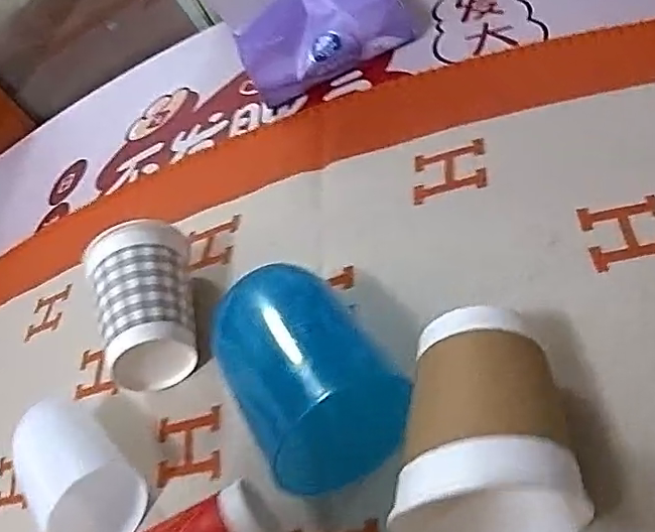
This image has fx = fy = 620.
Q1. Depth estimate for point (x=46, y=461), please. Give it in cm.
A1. About 30.0 centimeters

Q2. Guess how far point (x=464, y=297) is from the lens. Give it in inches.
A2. About 12.2 inches

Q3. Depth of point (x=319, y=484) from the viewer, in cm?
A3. About 26.4 centimeters

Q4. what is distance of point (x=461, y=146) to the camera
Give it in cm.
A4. About 38.1 centimeters

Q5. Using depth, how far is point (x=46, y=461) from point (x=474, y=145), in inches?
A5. About 12.2 inches

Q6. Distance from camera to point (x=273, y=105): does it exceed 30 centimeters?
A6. Yes

